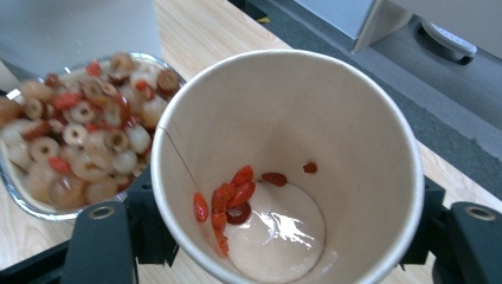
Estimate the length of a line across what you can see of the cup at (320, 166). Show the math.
Physical size ≈ 7.2 cm
Opposite edges: (150, 166), (419, 166)
Apparent size = 419 − 150 = 269 px
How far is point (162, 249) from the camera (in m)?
0.076
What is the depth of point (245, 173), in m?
0.152
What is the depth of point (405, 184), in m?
0.070
